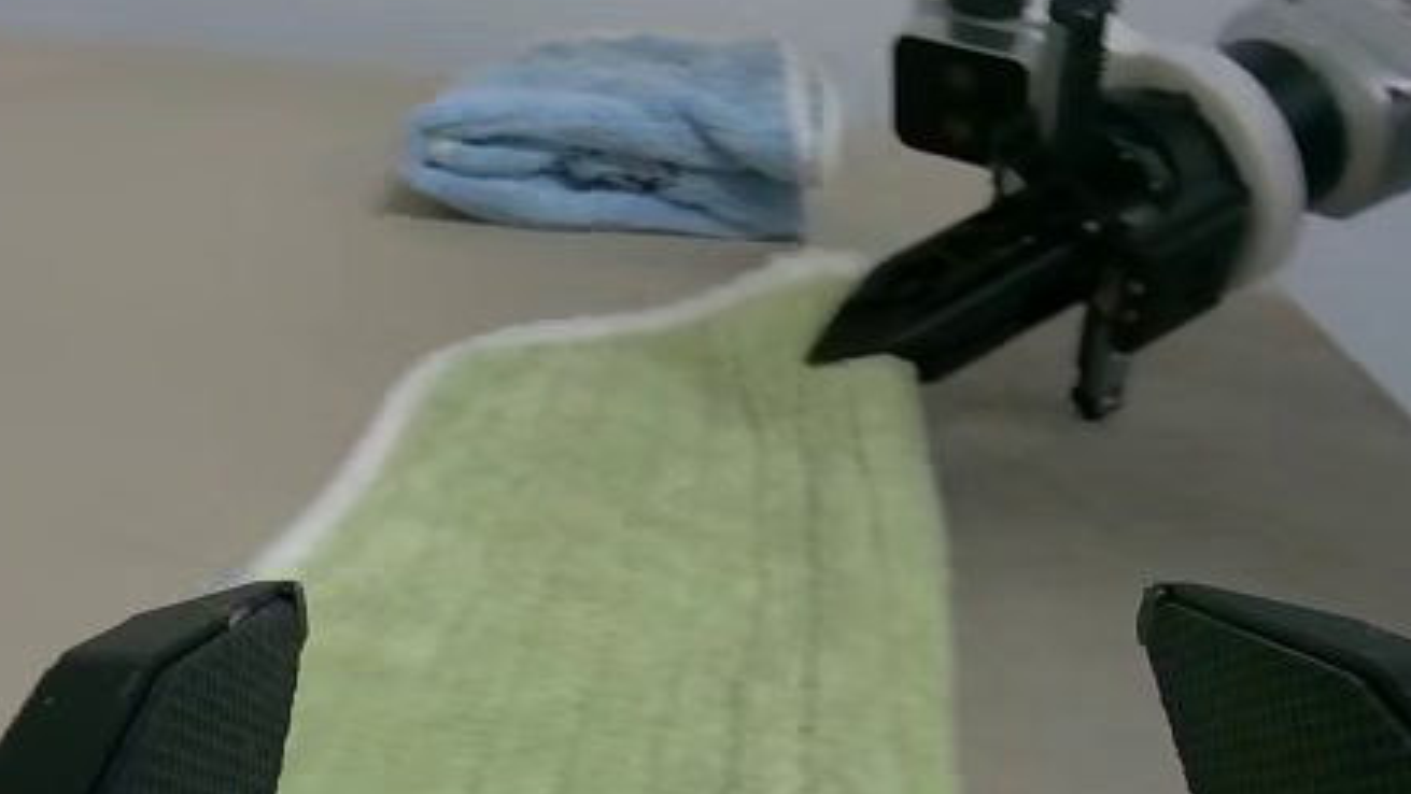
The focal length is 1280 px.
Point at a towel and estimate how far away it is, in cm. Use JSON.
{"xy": [679, 137], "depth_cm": 46.0}
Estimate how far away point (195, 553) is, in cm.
25.3
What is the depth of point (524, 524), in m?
0.270
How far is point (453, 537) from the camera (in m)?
0.263
